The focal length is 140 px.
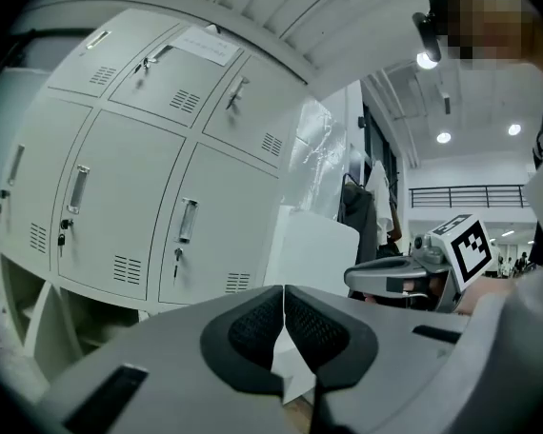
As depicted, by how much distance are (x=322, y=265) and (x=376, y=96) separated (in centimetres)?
482.0

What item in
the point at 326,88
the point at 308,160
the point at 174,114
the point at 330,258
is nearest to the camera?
the point at 174,114

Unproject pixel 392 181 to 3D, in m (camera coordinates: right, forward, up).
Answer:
(4.150, 3.914, 1.241)

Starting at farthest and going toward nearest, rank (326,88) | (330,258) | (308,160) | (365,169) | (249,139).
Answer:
(365,169) → (326,88) → (308,160) → (330,258) → (249,139)

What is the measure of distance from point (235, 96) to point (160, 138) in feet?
0.865

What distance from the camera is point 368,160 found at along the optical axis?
2526mm

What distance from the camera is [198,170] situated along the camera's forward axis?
0.344 m

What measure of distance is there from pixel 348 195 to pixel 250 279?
1.029m

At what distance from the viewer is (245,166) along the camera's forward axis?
16.18 inches

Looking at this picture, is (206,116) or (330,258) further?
(330,258)

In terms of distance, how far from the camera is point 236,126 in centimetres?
38.9

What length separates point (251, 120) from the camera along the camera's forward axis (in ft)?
1.359

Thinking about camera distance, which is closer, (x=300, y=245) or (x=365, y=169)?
(x=300, y=245)

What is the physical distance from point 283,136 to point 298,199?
26.8 cm

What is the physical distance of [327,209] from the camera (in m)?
0.729

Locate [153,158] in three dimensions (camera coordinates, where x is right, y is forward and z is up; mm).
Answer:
(-286, 285, 139)

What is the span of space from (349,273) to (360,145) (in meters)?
2.347

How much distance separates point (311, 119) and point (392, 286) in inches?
32.08

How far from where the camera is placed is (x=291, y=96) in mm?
498

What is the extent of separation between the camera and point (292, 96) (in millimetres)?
501

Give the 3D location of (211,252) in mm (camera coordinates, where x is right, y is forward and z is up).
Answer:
(-160, 369, -95)

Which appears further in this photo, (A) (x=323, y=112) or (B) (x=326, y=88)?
(B) (x=326, y=88)

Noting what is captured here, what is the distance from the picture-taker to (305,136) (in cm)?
63.7
